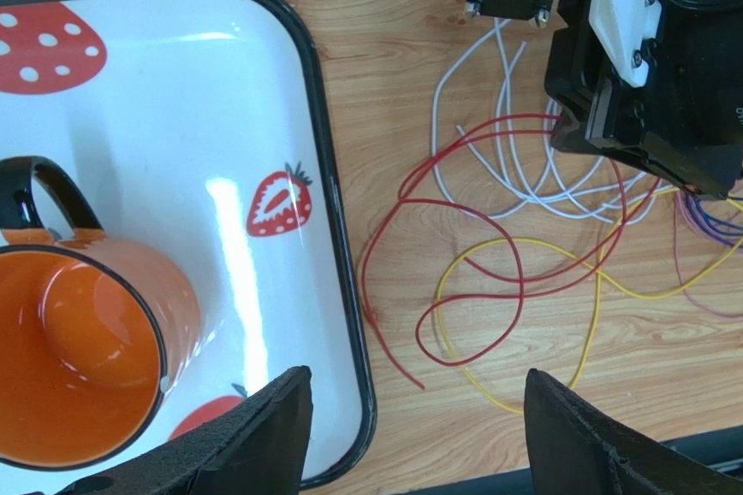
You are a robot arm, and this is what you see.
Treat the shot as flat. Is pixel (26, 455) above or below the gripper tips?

below

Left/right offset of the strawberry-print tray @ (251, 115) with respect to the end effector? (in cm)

8.7 centimeters to the left

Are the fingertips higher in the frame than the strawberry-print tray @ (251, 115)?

no

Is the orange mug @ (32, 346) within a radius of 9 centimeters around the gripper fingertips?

no

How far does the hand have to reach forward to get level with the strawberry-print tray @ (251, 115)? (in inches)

about 7.0 inches

